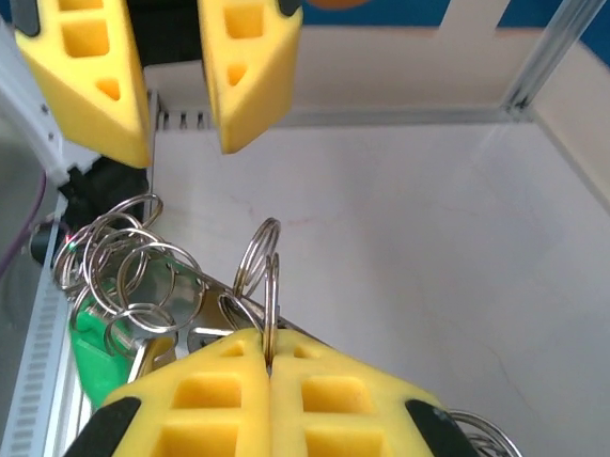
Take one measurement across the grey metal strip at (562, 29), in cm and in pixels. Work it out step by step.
True size ≈ 5.6 cm
Opposite edges: (550, 22), (577, 39)
Apparent size = √((577 − 550)² + (39 − 22)²) = 32 px
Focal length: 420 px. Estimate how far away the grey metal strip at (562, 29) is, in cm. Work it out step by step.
Distance = focal length × true size ÷ apparent size = 420 × 5.6 ÷ 32 = 73.5 cm
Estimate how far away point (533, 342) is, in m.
0.51
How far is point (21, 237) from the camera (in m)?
0.54
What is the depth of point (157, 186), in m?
0.62
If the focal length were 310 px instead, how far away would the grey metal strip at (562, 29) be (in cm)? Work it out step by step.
Distance = focal length × true size ÷ apparent size = 310 × 5.6 ÷ 32 = 54.2 cm
